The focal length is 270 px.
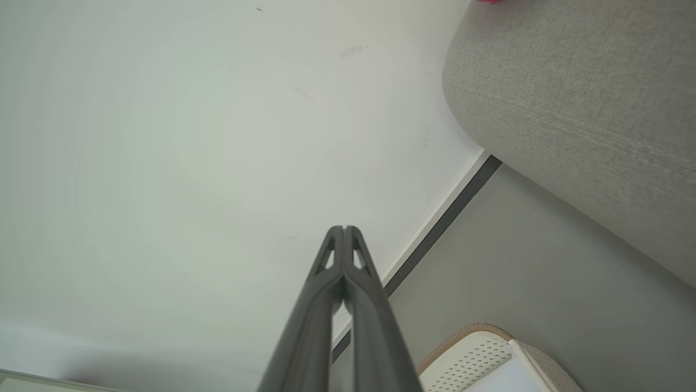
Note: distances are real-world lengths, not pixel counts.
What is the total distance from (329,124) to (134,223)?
495 mm

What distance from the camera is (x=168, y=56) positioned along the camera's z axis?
0.438 m

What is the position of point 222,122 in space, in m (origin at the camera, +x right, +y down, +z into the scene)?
(-0.238, -0.180, 0.505)

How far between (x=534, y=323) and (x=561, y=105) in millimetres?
413

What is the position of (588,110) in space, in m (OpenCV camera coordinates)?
(0.166, -0.073, 0.174)

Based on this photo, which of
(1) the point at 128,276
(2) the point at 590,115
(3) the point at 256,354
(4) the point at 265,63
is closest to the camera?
(2) the point at 590,115

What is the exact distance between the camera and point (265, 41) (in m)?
0.445

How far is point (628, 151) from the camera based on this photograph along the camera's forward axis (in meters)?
0.153

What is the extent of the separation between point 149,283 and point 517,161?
847 mm

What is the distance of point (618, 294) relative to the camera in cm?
36.4

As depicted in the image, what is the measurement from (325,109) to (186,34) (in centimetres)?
25.8

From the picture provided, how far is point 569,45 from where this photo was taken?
0.184 m

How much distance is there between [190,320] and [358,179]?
651 mm

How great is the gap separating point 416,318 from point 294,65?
66.7 centimetres

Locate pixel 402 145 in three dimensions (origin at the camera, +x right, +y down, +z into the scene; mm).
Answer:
(119, -154, 574)

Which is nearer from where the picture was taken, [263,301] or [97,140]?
[97,140]

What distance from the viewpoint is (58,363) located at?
2.653 ft

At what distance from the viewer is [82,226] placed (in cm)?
57.5

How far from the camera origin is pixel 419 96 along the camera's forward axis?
0.524 m

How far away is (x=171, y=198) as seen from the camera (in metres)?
0.571

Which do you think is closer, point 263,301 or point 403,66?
point 403,66

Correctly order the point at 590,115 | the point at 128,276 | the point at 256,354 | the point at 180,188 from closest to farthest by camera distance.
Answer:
the point at 590,115 < the point at 180,188 < the point at 128,276 < the point at 256,354

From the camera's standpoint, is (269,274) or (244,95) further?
(269,274)
